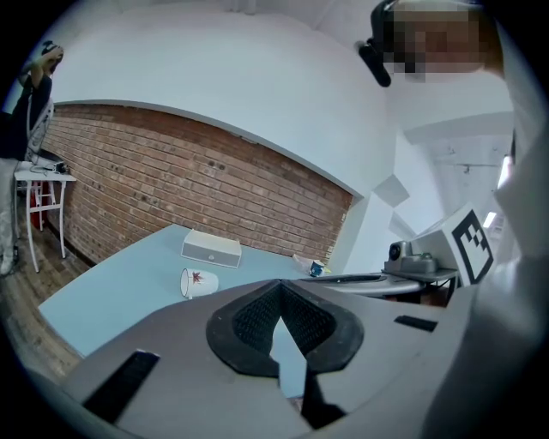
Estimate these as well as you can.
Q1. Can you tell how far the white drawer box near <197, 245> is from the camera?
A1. 454 mm

